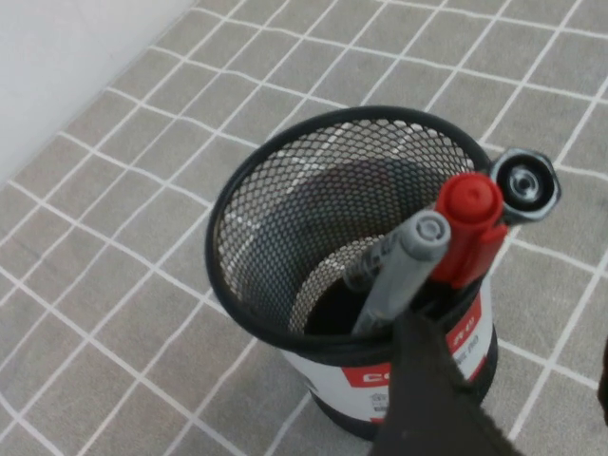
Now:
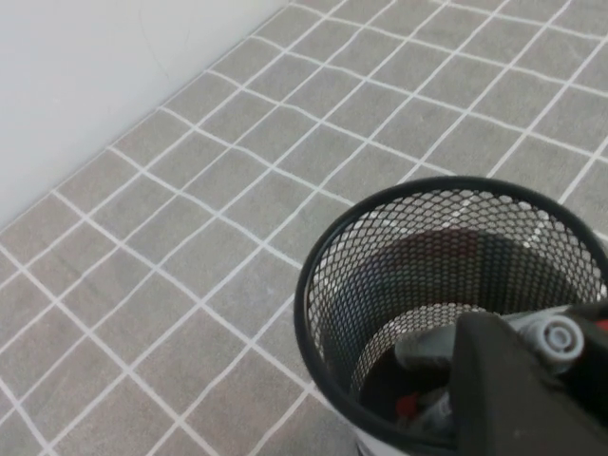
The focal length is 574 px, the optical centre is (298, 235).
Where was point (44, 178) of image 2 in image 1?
out of view
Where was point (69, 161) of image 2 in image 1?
[22, 150]
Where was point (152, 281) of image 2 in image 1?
[107, 254]
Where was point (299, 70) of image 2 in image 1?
[239, 36]
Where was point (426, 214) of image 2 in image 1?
[332, 148]
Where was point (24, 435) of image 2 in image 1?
out of view
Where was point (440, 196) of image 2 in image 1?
[341, 128]
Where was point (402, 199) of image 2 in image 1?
[306, 136]
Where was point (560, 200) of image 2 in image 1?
[489, 131]
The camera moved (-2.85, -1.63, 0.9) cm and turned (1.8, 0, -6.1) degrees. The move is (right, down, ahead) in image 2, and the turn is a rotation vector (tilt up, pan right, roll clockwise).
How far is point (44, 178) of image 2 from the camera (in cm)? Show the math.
In image 1: out of view, so can't triangulate
Depth ≈ 39.3 cm
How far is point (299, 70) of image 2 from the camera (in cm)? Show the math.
In image 1: (239, 36)
Lens distortion: small
With the camera's turn undone = (239, 36) rotated by (-1.8, 0, 6.1) degrees = (260, 51)
Shift in x = 260 - 299 = -39 px
Pixels from centre = 260 - 298 = -38 px
Depth = (focal length · move right - pixels from centre · move ahead) / shift = (574 · (-2.85) - (-38) · 0.9) / (-39) = (-1635.9 - (-34.2)) / (-39) = -1601.7 / (-39) = 41.1 cm
